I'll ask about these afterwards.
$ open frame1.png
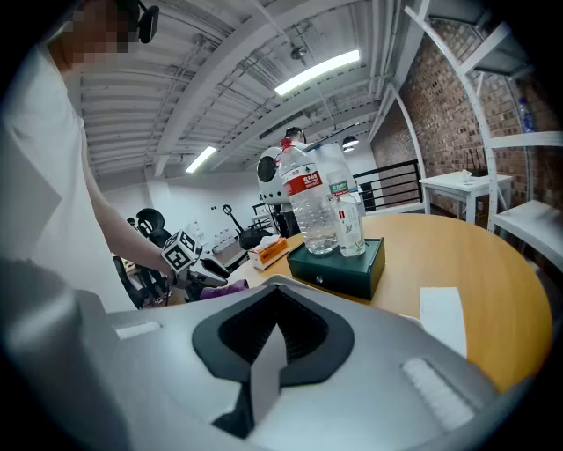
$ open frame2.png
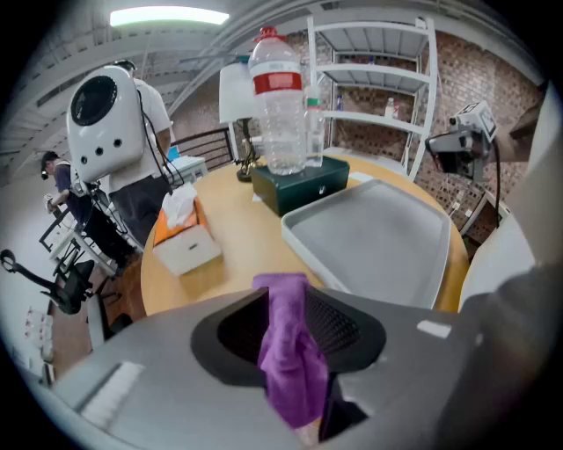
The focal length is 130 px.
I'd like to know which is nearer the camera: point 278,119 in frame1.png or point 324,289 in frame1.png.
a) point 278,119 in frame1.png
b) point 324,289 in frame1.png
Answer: b
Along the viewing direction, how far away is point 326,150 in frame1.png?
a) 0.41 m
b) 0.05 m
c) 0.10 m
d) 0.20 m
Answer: a
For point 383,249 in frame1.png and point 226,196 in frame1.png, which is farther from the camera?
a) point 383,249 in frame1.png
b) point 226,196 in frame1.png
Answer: b
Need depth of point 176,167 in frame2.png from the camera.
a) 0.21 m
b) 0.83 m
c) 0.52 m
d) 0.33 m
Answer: b
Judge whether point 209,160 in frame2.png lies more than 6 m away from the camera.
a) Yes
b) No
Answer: b
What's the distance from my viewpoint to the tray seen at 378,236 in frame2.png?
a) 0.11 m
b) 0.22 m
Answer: b
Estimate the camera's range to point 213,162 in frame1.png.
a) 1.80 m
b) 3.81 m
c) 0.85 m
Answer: b
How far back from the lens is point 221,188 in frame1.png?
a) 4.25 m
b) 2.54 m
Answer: a
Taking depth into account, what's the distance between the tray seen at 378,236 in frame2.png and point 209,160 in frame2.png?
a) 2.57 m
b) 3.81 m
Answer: b
